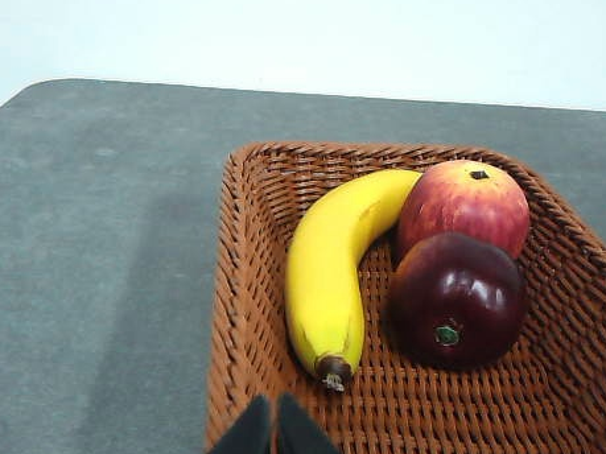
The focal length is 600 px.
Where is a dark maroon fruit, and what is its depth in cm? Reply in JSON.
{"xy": [456, 304], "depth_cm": 27.0}
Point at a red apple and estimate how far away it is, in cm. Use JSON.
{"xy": [470, 198], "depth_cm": 31.5}
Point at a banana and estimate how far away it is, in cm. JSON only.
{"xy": [336, 231], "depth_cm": 31.9}
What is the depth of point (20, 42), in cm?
66.4
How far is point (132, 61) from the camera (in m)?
0.67
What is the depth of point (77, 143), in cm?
52.9
